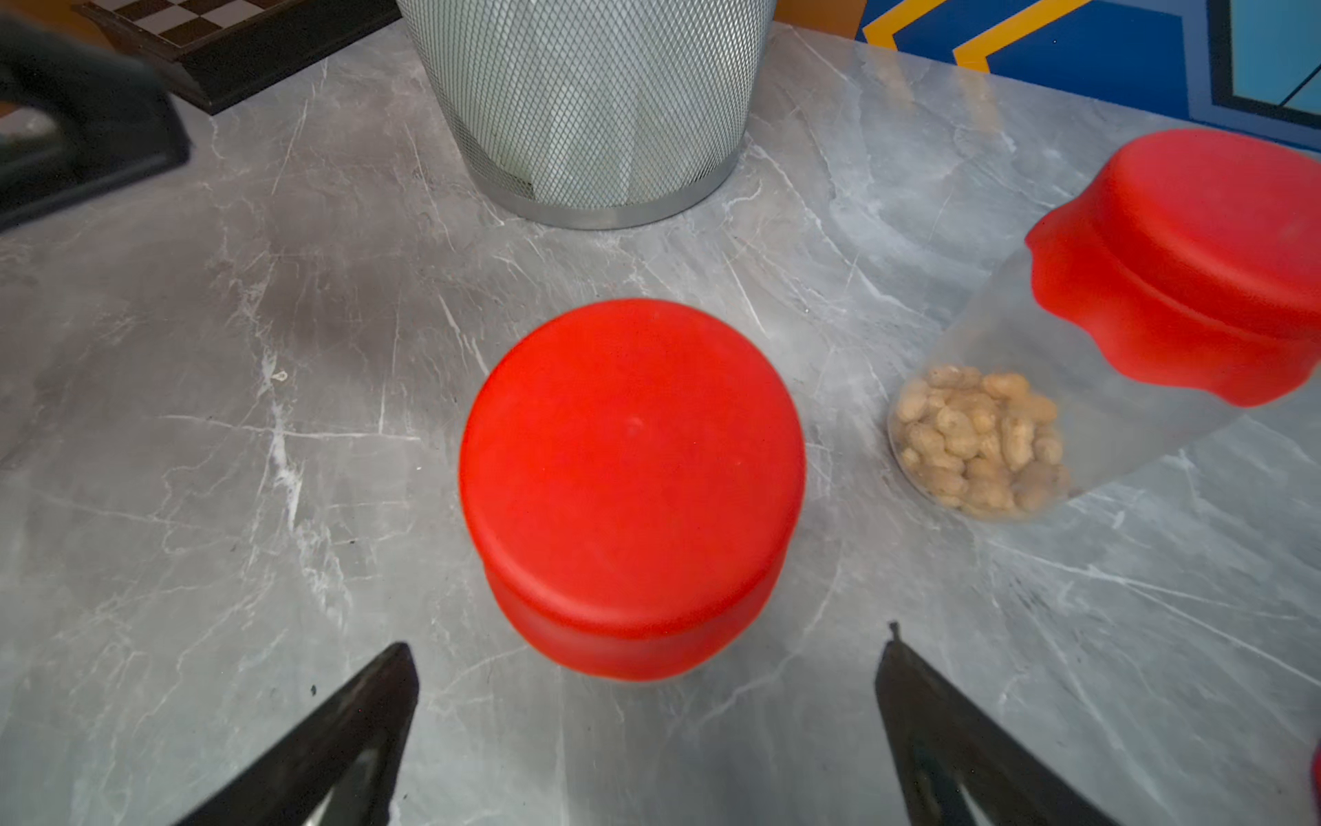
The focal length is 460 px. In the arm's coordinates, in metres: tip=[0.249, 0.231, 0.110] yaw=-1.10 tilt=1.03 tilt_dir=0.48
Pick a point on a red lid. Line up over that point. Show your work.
Red lid: at (635, 462)
Where the gripper would land: (649, 667)
Offset right in the image ≈ -0.003 m
Offset up in the image ≈ 0.030 m
Image right, in the arm's axes = (cos(yaw), sin(yaw)) = (cos(-1.10), sin(-1.10)) = (0.454, -0.891)
Image up, in the arm's axes = (-sin(yaw), cos(yaw)) = (0.891, 0.454)
Move = offset right × image right + offset up × image up = -0.003 × (0.454, -0.891) + 0.030 × (0.891, 0.454) = (0.025, 0.016) m
New position = tip + move = (0.249, 0.231) + (0.025, 0.016) = (0.274, 0.247) m
Length of the move = √(0.025² + 0.016²) = 0.030 m
Lined up before moving (within 0.02 m)? 0.030 ≥ 0.02, so no
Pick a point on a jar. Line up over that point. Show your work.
Jar: at (1144, 325)
Where the gripper would land: (649, 667)
Offset right in the image ≈ 0.125 m
Offset up in the image ≈ 0.072 m
Image right, in the arm's axes = (cos(yaw), sin(yaw)) = (cos(-1.10), sin(-1.10)) = (0.454, -0.891)
Image up, in the arm's axes = (-sin(yaw), cos(yaw)) = (0.891, 0.454)
Move = offset right × image right + offset up × image up = 0.125 × (0.454, -0.891) + 0.072 × (0.891, 0.454) = (0.121, -0.079) m
New position = tip + move = (0.249, 0.231) + (0.121, -0.079) = (0.370, 0.152) m
Length of the move = √(0.121² + (-0.079)²) = 0.145 m
Lined up before moving (within 0.02 m)? 0.145 ≥ 0.02, so no
